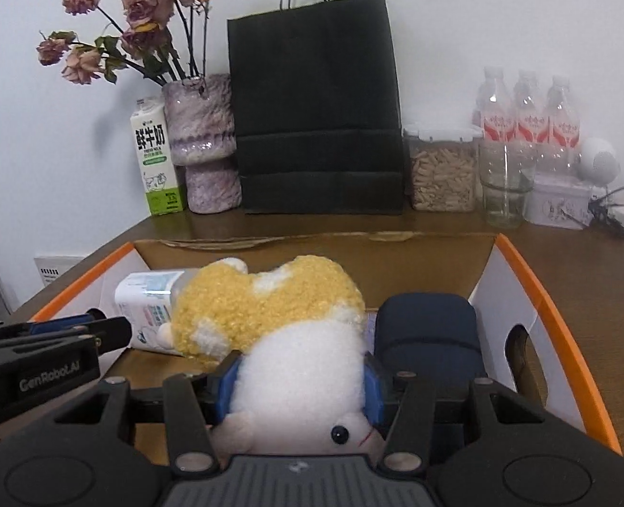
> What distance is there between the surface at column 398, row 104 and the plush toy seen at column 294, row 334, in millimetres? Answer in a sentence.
The surface at column 398, row 104 and the plush toy seen at column 294, row 334 are 422 mm apart.
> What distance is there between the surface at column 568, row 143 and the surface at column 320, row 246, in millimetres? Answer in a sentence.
The surface at column 568, row 143 and the surface at column 320, row 246 are 476 mm apart.
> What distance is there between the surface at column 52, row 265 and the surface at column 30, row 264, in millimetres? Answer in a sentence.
The surface at column 52, row 265 and the surface at column 30, row 264 are 194 mm apart.
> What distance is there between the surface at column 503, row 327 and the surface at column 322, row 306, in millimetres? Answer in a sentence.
The surface at column 503, row 327 and the surface at column 322, row 306 are 142 mm apart.
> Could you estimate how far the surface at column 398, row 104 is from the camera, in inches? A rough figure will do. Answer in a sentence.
Measured from the camera, the surface at column 398, row 104 is 18 in away.
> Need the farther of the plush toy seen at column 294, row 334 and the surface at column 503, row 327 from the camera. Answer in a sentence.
Comparing how far the plush toy seen at column 294, row 334 and the surface at column 503, row 327 are from the camera, the farther is the surface at column 503, row 327.
